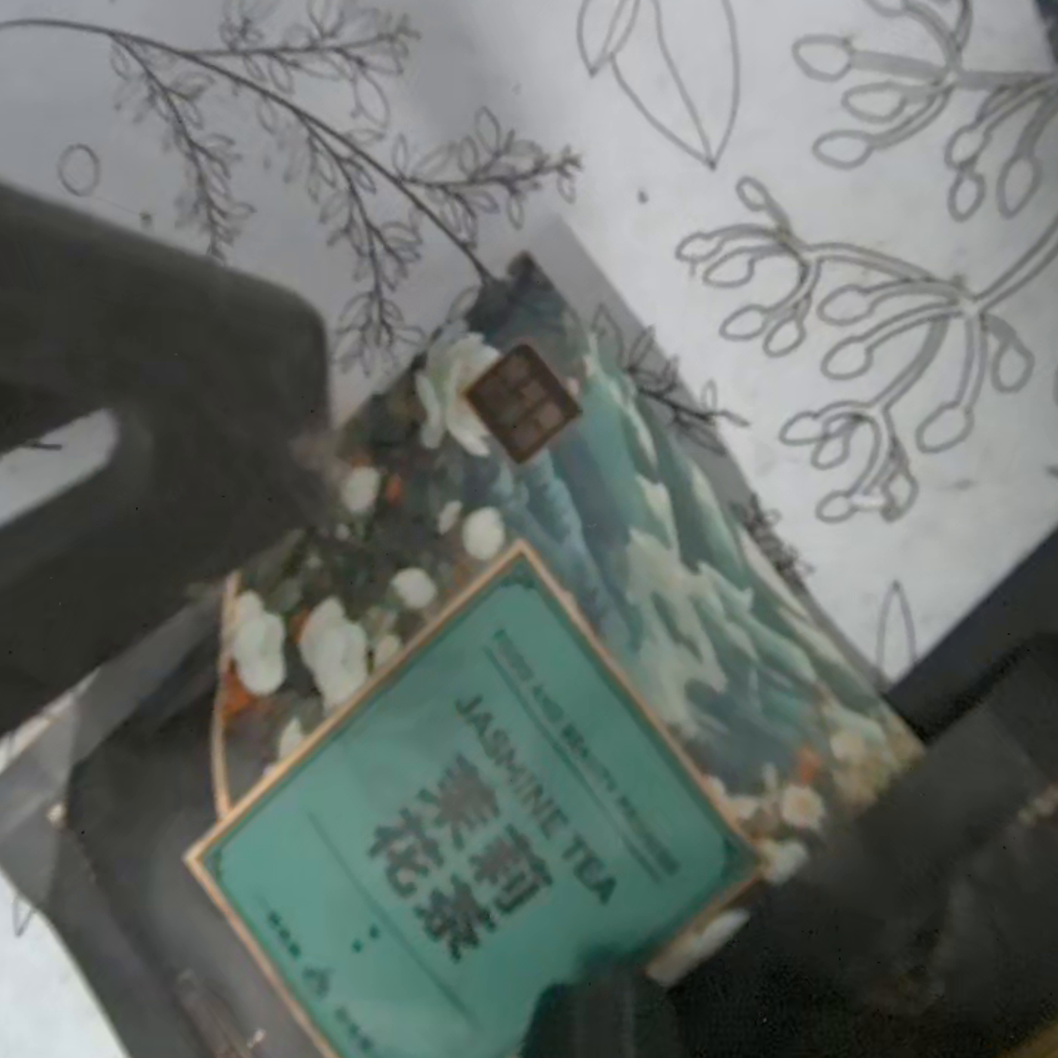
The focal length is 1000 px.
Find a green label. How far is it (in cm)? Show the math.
Pixel: (489, 841)
Edges: (292, 998), (641, 707)
Size in pixels = √((641 − 292)² + (998 − 707)²) = 454 px
Actual size ≈ 4.8 cm
Depth = focal length × actual size / size in pixels = 1000 × 4.8 / 454 = 10.6 cm
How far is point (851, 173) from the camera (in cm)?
10.3
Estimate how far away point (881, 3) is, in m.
0.105
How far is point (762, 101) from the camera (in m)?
0.107
